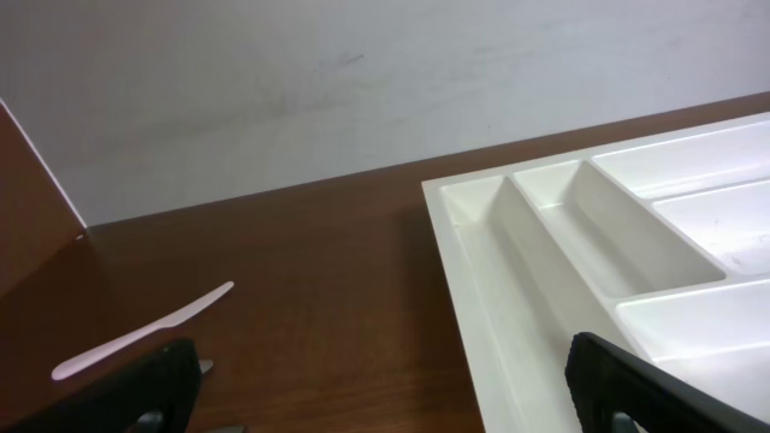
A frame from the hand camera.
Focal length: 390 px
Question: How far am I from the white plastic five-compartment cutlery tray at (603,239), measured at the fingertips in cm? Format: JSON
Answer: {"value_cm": 33.8}

